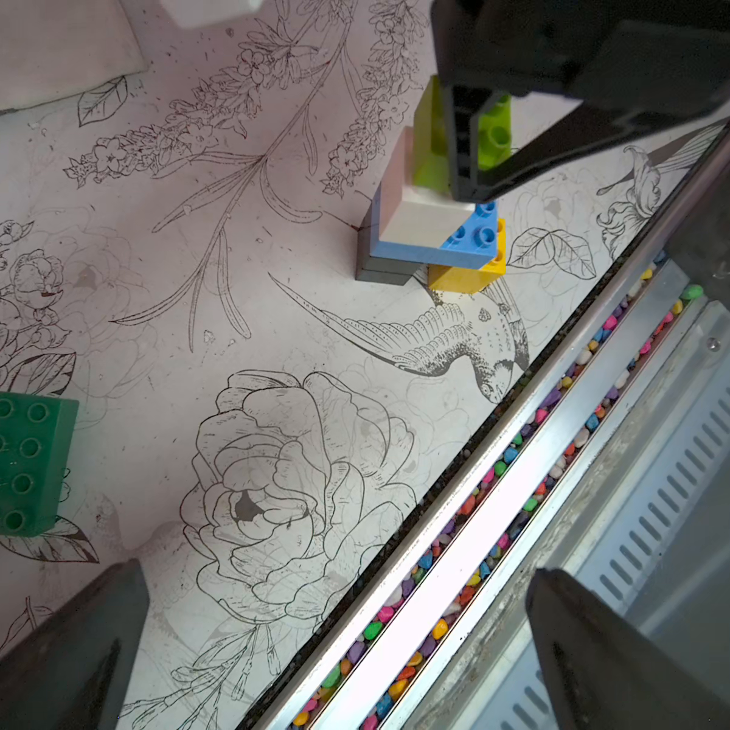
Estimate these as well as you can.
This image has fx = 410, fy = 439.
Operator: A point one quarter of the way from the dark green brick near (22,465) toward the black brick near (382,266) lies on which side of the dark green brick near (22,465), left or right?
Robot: right
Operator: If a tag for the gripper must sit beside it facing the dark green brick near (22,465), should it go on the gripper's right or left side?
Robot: left
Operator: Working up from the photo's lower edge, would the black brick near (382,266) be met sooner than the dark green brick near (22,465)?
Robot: no
